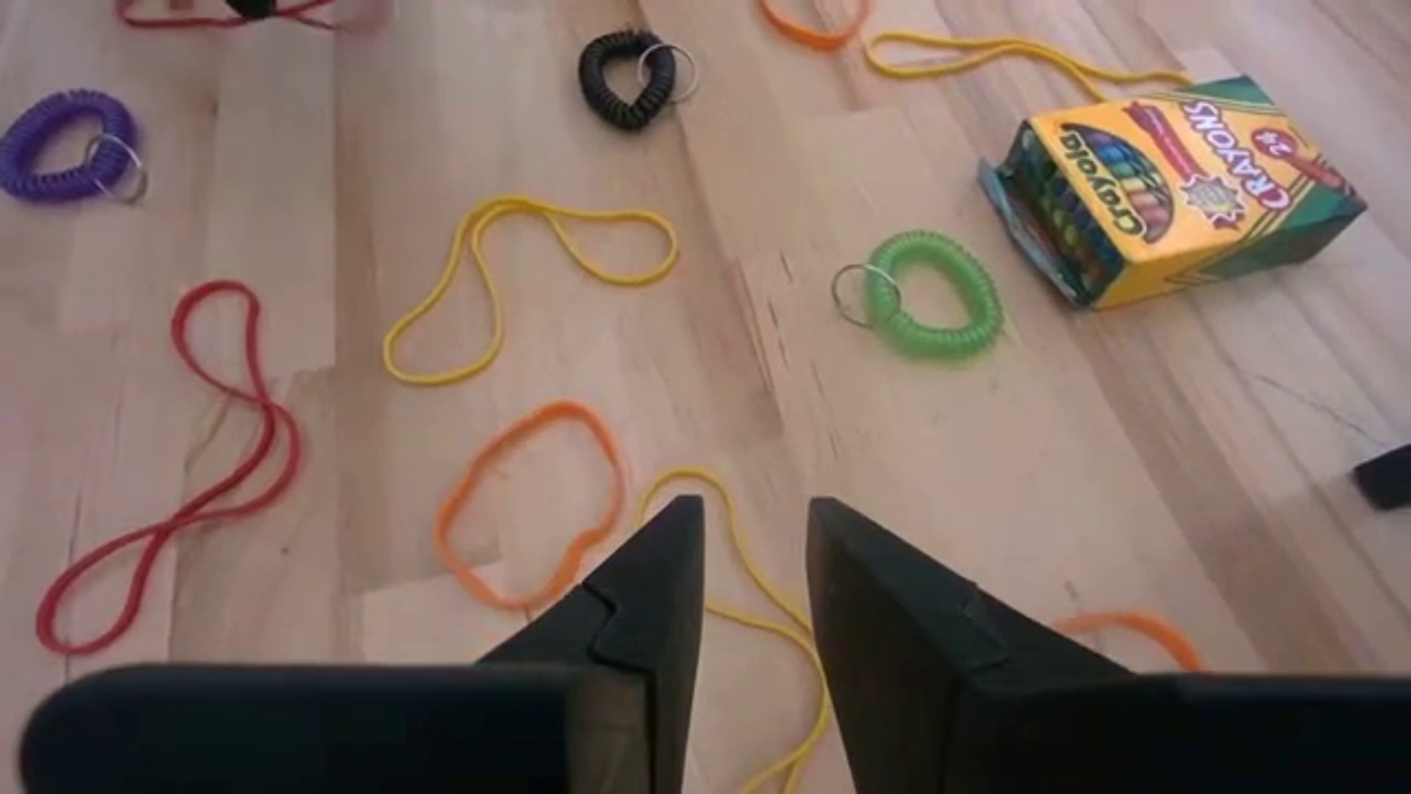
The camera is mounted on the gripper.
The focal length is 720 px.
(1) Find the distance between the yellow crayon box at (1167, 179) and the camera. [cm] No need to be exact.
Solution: About 25 cm.
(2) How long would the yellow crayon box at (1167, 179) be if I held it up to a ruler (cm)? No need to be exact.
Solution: About 11 cm.
